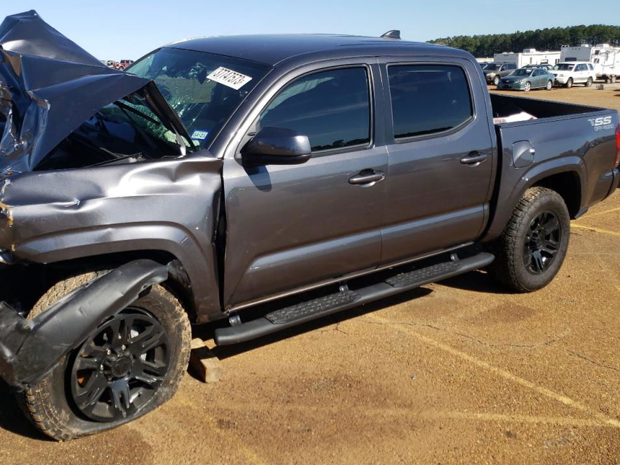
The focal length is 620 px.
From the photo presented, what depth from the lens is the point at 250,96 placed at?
3441 millimetres

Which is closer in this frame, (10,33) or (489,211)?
(10,33)

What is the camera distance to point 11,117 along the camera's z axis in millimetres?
3184

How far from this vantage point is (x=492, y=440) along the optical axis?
11.1ft

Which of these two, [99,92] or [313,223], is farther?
[313,223]

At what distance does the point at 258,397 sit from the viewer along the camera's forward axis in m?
3.61

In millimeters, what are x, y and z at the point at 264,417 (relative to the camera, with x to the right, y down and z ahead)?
(-255, 1013, 3429)

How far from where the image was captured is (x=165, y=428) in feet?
10.7

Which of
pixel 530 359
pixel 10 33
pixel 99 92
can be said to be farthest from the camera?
pixel 530 359

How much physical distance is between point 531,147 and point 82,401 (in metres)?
3.66

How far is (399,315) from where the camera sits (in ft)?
15.8

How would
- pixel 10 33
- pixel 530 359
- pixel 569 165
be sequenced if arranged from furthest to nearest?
1. pixel 569 165
2. pixel 530 359
3. pixel 10 33

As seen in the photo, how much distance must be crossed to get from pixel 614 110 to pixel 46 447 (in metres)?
5.26

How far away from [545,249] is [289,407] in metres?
2.86

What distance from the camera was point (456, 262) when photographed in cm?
468

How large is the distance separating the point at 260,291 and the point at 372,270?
908mm

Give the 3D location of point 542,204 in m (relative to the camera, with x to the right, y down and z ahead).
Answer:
(1.84, -0.23, 5.02)

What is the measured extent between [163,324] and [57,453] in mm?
788

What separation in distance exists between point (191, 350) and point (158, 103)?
1512mm

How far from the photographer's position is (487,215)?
473 cm

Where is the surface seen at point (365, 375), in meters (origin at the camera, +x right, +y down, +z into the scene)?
(0.34, 0.89, 3.92)

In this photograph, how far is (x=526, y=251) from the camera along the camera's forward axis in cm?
517

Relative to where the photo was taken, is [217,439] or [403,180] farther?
[403,180]
